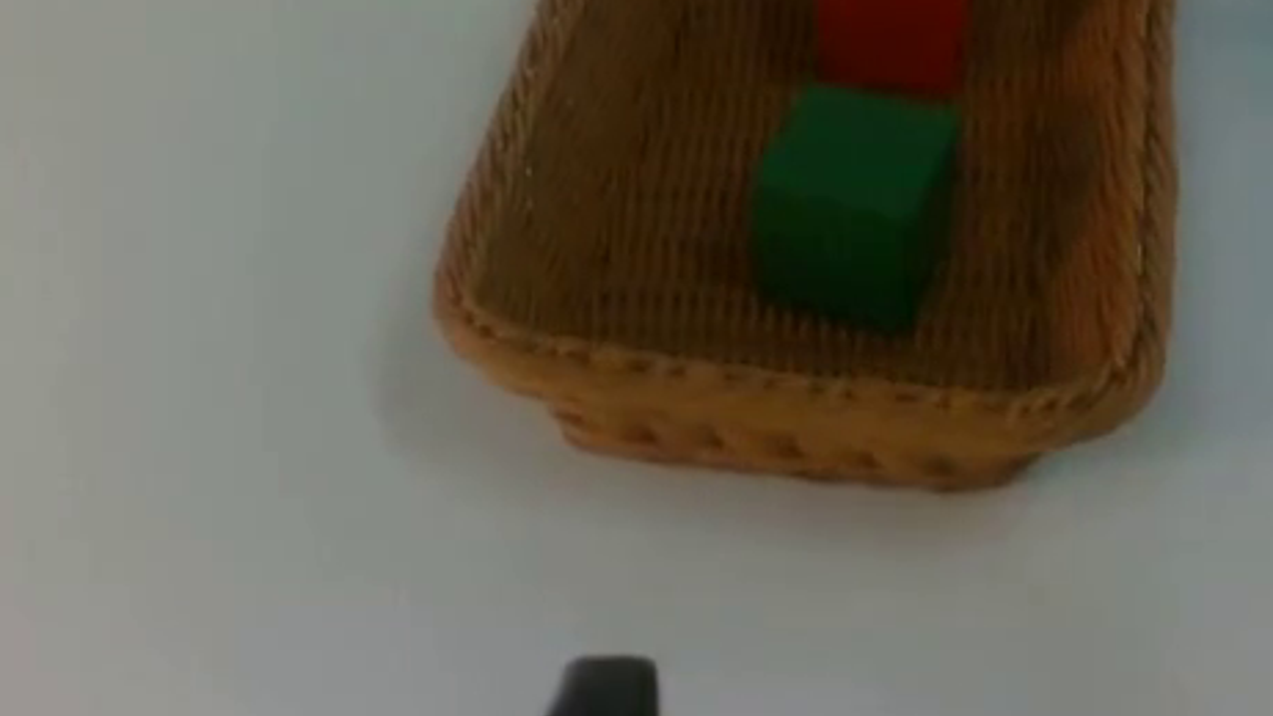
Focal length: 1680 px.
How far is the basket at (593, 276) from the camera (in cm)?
48.4
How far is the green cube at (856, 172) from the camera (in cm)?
49.7
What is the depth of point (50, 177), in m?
0.580
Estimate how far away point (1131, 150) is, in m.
0.479
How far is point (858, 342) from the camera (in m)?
0.504
